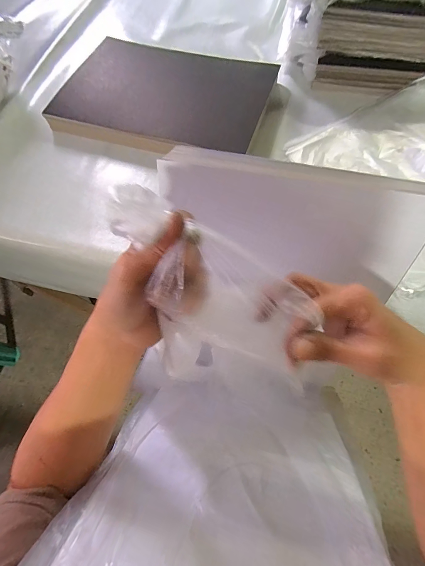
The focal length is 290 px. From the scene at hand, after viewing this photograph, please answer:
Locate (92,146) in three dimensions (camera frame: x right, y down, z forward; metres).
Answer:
(-0.217, -0.248, 0.528)

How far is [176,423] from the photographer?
0.363 m

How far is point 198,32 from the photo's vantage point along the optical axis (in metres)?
0.671

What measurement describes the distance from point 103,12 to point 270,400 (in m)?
0.932

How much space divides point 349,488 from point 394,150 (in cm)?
49.9

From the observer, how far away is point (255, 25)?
0.680 metres

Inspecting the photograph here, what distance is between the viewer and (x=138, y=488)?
0.267 metres

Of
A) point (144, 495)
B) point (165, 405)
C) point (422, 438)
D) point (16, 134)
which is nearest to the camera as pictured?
point (422, 438)

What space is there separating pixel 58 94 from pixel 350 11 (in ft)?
1.697

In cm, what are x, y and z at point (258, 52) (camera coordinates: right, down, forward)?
(9.9, -49.8, 63.0)

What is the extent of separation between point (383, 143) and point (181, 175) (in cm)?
41.1

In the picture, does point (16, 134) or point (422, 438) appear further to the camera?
point (16, 134)

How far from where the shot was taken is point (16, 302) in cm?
125.0

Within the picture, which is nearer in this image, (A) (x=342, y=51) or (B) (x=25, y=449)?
(B) (x=25, y=449)

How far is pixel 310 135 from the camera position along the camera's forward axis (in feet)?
1.684

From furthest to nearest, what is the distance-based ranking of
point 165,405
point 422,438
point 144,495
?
point 165,405 → point 144,495 → point 422,438

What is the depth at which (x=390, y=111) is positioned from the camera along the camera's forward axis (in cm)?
52.7

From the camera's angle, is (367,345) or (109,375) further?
(109,375)

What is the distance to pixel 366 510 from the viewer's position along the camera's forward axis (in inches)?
10.87

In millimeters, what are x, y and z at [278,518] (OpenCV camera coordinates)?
(60, 214, 265)

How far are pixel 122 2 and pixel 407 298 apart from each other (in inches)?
36.49

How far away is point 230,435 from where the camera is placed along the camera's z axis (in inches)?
14.04

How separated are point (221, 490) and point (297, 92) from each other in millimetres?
662
